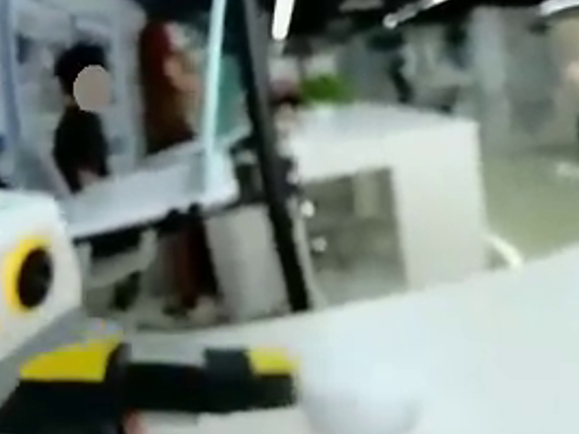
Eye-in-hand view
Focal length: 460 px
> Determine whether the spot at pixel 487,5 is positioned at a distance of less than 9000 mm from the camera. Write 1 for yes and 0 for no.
1
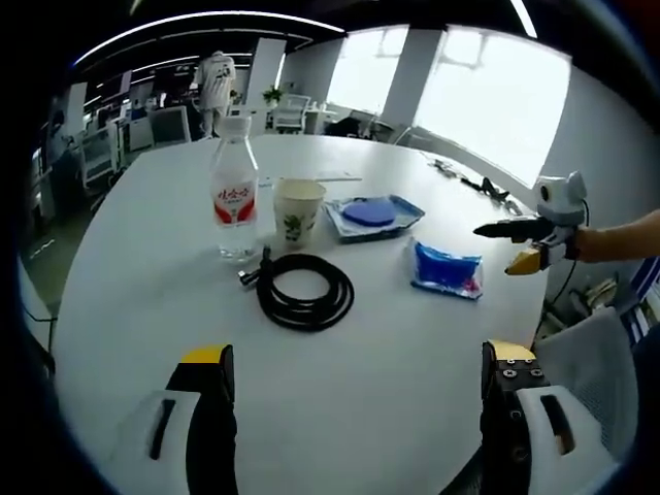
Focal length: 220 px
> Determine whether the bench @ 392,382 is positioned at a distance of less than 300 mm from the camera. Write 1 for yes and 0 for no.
1
